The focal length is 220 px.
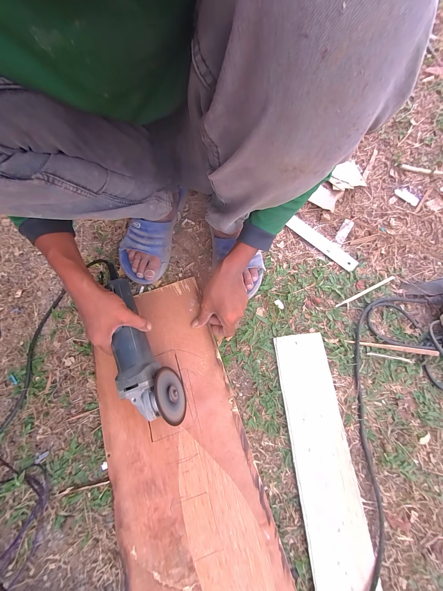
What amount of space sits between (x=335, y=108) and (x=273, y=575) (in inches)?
22.08

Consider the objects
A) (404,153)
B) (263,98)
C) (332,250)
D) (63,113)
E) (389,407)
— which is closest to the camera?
(263,98)

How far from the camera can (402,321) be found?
0.480 metres

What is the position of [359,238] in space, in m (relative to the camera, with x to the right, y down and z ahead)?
(0.346, -0.144, 0.563)

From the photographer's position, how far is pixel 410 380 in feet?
1.446

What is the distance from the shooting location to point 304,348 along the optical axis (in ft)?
1.517

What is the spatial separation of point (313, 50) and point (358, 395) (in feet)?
1.640

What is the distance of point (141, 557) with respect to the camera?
1.157 feet

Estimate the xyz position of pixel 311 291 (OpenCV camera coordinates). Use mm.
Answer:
(207, -8, 516)

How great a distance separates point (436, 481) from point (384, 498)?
0.312 ft

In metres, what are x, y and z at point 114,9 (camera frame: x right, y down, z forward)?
(-0.066, -0.177, 0.138)

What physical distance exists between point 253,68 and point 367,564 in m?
0.621

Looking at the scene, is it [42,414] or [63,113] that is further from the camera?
[42,414]

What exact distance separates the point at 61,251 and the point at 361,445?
61.6 centimetres

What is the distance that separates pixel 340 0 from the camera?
8.8 cm

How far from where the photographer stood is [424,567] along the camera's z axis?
35.3 centimetres

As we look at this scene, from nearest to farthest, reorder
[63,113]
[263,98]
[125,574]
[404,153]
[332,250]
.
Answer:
[263,98], [63,113], [125,574], [332,250], [404,153]

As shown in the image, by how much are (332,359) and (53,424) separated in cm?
56.0

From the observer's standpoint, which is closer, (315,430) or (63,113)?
(63,113)

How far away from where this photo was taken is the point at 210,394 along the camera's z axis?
17.06 inches

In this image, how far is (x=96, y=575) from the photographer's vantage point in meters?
0.355

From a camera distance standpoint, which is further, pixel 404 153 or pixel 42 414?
pixel 404 153

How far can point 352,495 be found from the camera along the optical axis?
1.237 ft
